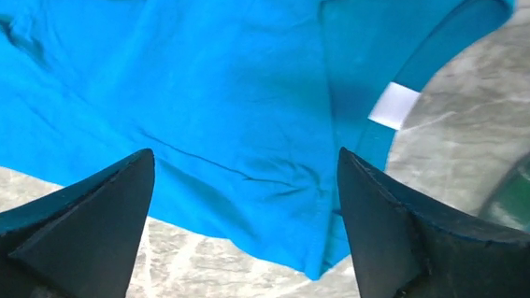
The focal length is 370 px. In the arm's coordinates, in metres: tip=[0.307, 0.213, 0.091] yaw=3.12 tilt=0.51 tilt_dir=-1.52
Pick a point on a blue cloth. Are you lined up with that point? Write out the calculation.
Blue cloth: pixel (227, 31)
Where the gripper would land: (254, 99)
Gap right in the picture ≈ -0.015 m
Gap up in the picture ≈ 0.040 m
Picture right, in the arm's axes = (cos(yaw), sin(yaw)) = (cos(3.12), sin(3.12)) = (-1.000, 0.022)
Picture up, in the arm's axes = (-sin(yaw), cos(yaw)) = (-0.022, -1.000)
Move = gap right * picture right + gap up * picture up = -0.015 * (-1.000, 0.022) + 0.040 * (-0.022, -1.000) = (0.014, -0.040) m
New position = tip + move = (0.307, 0.213) + (0.014, -0.040) = (0.321, 0.173) m
Length of the move = sqrt(0.014^2 + (-0.040)^2) = 0.042 m
Lined up (within 0.02 m)? 0.042 >= 0.02, so no
